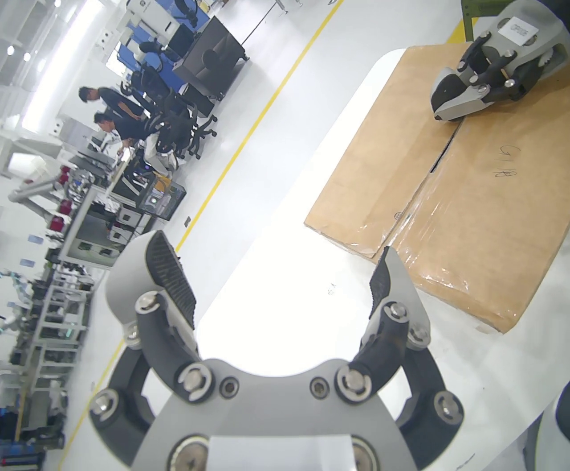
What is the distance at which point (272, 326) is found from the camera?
0.49m

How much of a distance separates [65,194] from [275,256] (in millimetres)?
4201

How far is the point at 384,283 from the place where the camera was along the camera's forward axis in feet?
0.33

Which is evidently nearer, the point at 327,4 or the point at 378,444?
the point at 378,444

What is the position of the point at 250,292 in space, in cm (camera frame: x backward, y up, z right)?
(-56.6, -14.4, -7.3)

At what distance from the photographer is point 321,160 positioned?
0.56 meters

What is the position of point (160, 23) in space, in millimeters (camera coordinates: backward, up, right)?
(-2611, 2865, -1565)

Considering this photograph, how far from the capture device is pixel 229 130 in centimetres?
257.0

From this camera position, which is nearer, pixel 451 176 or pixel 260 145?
pixel 451 176

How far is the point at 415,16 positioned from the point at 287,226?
1914 millimetres

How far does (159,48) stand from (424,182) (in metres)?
3.92

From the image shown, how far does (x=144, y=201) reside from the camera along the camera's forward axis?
258.5 centimetres

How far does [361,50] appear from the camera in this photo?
5.066ft

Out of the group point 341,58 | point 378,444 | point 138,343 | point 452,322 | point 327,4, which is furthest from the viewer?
point 327,4

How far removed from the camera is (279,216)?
585 mm

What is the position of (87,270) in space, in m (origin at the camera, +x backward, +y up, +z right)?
(-4.457, -0.719, -4.169)

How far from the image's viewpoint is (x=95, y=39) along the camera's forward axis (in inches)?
163.07

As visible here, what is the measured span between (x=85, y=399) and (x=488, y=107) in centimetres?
471.9

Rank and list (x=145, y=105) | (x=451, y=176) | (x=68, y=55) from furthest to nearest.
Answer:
1. (x=68, y=55)
2. (x=145, y=105)
3. (x=451, y=176)

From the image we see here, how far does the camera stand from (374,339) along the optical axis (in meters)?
0.07

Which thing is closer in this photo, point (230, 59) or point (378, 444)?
point (378, 444)

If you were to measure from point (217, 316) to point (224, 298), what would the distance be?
0.06 m

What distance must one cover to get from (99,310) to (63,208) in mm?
1803
